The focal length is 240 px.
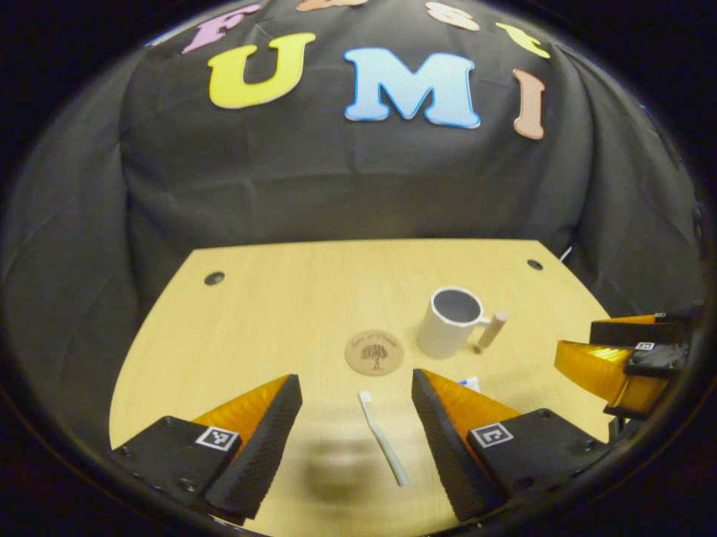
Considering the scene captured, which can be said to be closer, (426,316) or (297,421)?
(297,421)

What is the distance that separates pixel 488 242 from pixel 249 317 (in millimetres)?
683

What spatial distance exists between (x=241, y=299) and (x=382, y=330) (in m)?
0.29

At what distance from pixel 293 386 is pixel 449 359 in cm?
28.6

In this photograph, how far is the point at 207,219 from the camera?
1.948ft

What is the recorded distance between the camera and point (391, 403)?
0.886ft

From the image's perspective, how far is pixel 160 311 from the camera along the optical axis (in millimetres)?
386

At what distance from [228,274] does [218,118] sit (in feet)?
1.55

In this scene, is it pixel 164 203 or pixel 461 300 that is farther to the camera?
pixel 164 203

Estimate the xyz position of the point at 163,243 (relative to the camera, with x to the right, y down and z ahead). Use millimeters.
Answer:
(-664, -100, 602)

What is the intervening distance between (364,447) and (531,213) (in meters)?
0.85

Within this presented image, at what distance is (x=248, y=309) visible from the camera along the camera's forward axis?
1.362 feet

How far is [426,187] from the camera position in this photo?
60.7 centimetres

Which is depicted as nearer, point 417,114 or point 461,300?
point 461,300

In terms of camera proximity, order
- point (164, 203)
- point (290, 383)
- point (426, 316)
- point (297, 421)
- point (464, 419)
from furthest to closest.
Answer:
point (164, 203) > point (426, 316) > point (297, 421) > point (290, 383) > point (464, 419)

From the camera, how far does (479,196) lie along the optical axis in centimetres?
61.4

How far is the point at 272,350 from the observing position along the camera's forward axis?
341 millimetres

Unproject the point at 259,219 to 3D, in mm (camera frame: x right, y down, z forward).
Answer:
(-286, -162, 630)

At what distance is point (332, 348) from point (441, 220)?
1.745ft

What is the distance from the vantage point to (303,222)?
0.66m

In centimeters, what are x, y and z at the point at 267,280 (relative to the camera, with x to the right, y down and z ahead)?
(-19.9, 3.0, 49.2)

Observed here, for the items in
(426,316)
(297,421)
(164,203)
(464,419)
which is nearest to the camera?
(464,419)

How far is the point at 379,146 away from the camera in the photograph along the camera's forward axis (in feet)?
1.77
